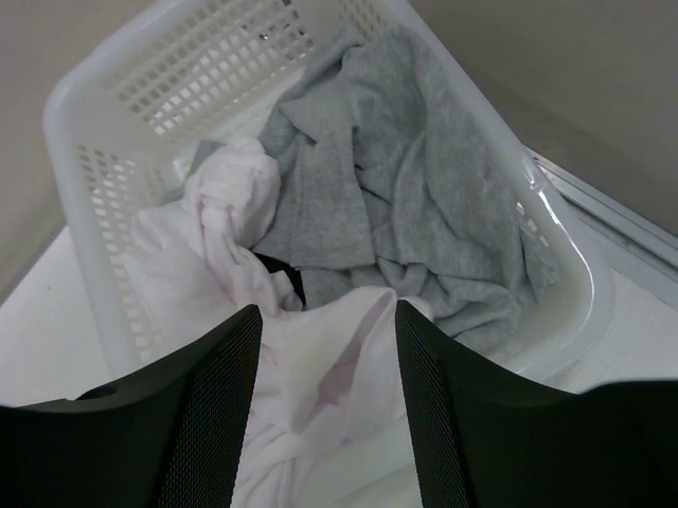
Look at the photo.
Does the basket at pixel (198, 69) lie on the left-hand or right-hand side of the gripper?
left

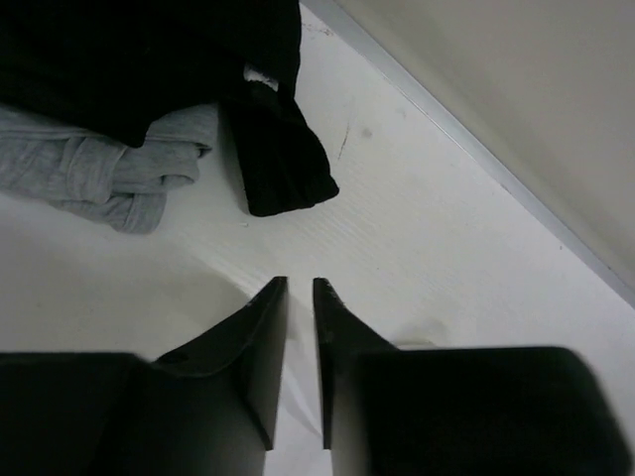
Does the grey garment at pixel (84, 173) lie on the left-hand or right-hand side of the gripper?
left

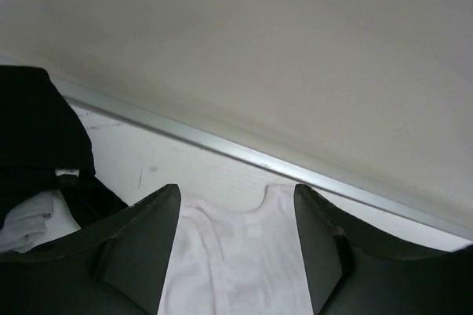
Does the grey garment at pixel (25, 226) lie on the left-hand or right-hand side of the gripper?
left

